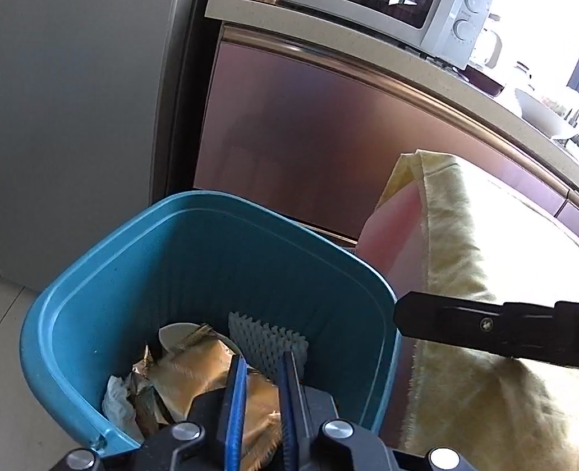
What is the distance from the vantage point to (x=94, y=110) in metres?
0.451

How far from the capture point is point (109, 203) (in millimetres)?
561

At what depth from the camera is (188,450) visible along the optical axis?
0.219 ft

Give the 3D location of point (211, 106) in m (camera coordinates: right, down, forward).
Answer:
(-0.126, -0.218, 0.541)

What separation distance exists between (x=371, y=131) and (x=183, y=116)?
312 millimetres

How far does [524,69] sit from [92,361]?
4.423ft

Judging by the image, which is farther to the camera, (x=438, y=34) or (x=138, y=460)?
(x=438, y=34)

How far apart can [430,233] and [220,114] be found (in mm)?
411

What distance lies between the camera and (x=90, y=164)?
51.2 centimetres

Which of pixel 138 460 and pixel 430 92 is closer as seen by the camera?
pixel 138 460

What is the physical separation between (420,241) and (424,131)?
0.297 meters

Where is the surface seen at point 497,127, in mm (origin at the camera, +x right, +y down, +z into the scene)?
(358, -194, 498)

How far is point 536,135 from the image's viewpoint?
486 mm

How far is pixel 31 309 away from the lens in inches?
5.32

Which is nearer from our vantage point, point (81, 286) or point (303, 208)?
point (81, 286)

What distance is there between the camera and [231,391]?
0.094 metres

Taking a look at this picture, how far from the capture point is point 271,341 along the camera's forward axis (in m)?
0.287

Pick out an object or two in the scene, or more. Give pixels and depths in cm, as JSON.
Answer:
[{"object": "blue bin", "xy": [79, 339], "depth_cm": 18.0}]
